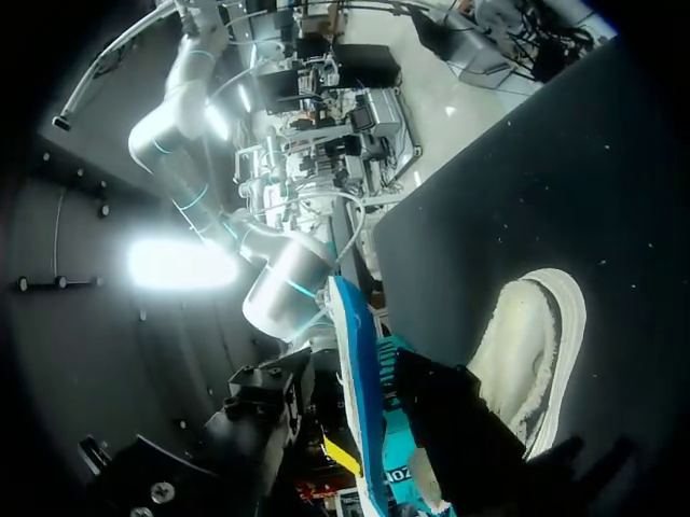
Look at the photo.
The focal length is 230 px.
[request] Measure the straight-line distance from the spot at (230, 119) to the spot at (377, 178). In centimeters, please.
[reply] 365.3 cm
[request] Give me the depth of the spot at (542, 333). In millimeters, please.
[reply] 111 mm
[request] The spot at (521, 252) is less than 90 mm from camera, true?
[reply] No
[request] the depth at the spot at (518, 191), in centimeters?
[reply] 15.9 cm
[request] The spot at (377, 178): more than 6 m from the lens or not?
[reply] No
